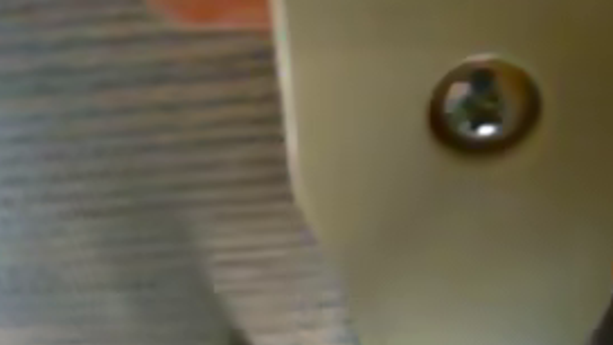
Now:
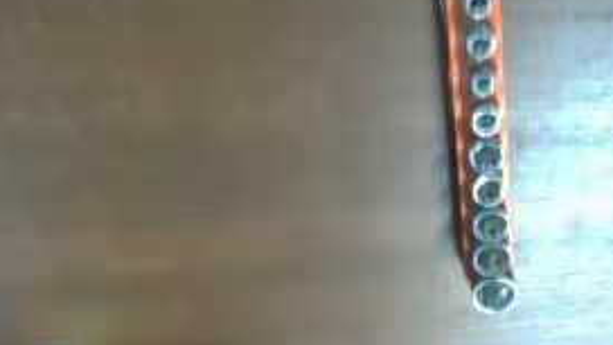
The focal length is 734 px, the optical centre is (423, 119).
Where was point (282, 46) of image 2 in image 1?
out of view
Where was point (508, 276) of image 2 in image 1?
out of view
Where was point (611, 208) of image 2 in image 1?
out of view
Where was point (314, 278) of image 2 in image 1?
out of view
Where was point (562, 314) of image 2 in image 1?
out of view
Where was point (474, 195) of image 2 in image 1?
out of view
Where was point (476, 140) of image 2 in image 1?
out of view
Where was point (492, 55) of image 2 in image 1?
out of view
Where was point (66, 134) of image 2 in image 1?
out of view
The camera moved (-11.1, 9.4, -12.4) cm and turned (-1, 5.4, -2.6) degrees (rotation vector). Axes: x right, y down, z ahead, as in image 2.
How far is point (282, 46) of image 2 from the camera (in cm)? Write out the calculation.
Match in image 1: out of view, so can't triangulate
Estimated depth ≈ 22.8 cm
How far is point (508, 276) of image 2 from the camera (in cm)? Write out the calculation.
Match in image 1: out of view, so can't triangulate
Estimated depth ≈ 25.3 cm
